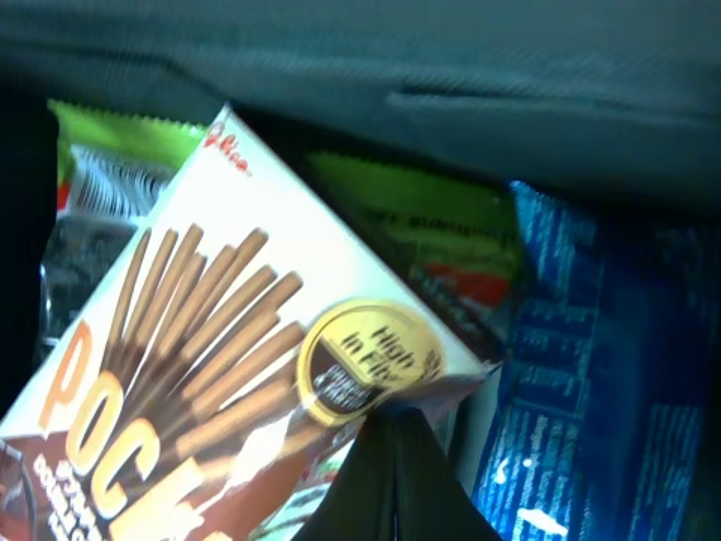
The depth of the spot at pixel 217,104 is 0.109 metres.
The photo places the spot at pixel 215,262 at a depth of 0.097 metres.
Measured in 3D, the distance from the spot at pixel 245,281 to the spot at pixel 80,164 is 0.074 metres.
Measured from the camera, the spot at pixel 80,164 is 0.135 metres away.
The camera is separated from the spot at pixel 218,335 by 0.095 metres.
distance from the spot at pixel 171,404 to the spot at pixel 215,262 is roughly 0.029 metres
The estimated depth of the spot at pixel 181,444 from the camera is 0.095 metres.
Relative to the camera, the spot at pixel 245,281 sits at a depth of 0.094 metres.
